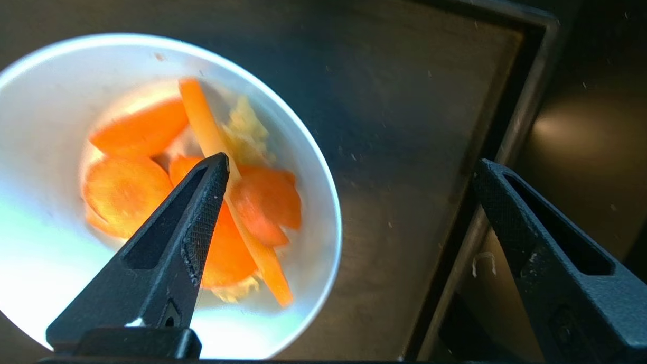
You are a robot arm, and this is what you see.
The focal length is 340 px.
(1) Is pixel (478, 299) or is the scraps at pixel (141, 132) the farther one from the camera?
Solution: Probably pixel (478, 299).
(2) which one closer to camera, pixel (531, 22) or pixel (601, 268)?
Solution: It's pixel (601, 268).
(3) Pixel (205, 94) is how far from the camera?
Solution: Somewhere near 13.1 cm.
